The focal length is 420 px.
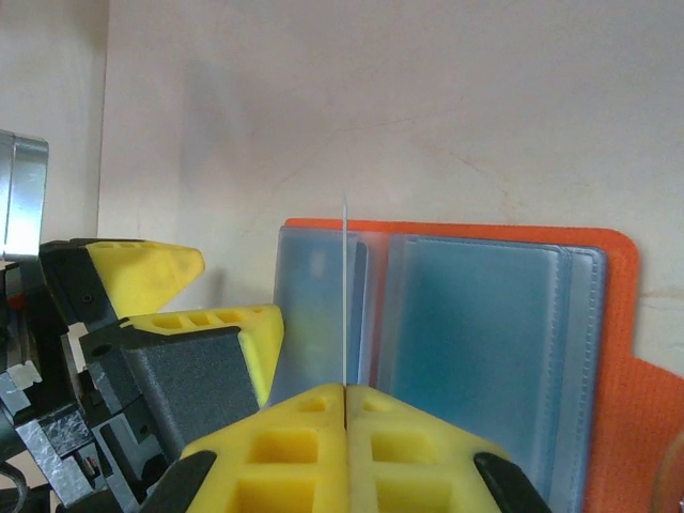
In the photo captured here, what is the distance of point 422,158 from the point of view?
151 millimetres

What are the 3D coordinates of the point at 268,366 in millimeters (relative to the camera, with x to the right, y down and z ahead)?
(-28, 43, 164)

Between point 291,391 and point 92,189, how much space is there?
549mm

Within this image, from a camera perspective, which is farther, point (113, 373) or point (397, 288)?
point (397, 288)

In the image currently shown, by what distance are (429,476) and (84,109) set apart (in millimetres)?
689

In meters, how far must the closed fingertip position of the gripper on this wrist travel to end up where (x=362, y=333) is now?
0.073

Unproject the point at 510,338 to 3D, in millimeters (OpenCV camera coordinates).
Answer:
(49, 24, 121)

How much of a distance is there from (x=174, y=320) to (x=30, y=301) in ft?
0.224

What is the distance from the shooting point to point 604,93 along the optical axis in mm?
107

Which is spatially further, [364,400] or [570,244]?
[570,244]

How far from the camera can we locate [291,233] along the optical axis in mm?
204

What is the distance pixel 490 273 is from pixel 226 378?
95 millimetres

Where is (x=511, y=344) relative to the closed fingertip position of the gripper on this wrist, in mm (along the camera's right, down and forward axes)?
(48, -8, 27)

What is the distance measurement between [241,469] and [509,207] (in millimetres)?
103

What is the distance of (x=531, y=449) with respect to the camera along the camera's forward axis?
4.56 inches

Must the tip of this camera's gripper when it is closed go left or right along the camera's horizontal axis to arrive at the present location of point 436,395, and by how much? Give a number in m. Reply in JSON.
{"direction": "right", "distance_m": 0.031}

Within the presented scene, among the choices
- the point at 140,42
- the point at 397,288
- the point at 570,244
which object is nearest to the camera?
the point at 570,244

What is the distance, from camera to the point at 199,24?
316 millimetres

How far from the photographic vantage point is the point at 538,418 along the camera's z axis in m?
0.115

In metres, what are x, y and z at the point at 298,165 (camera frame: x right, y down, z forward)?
(-0.021, -0.046, 0.210)

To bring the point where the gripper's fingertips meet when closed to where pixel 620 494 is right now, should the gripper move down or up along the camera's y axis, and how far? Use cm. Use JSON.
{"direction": "down", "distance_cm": 2.4}

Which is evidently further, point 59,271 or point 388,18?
point 59,271

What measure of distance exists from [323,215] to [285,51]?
9.6 cm

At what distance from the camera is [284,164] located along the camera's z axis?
0.720ft

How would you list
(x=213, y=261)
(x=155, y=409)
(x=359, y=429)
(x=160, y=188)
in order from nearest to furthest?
(x=359, y=429)
(x=155, y=409)
(x=213, y=261)
(x=160, y=188)

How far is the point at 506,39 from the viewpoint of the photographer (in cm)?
12.7

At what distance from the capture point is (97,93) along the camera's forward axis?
594mm
